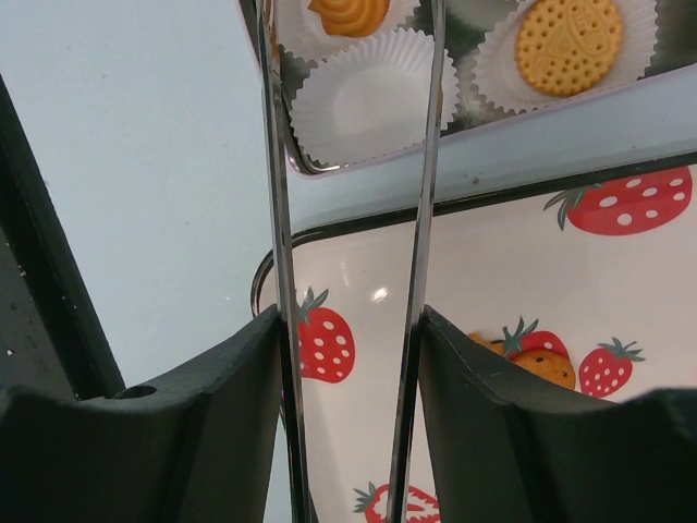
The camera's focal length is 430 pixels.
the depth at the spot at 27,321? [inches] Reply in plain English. I'd say 10.7 inches.
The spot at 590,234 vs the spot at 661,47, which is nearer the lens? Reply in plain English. Should be the spot at 661,47.
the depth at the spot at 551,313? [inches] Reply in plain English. It's about 10.0 inches away.
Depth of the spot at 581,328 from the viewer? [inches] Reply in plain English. The camera is 10.1 inches from the spot at 581,328.
